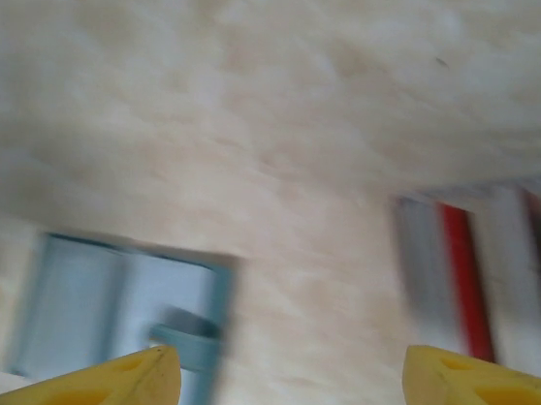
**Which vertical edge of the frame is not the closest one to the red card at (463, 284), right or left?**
Left.

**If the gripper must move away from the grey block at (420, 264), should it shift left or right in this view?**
Left.

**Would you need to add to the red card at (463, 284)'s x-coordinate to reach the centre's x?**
No.

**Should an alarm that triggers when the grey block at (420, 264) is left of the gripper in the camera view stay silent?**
Yes.

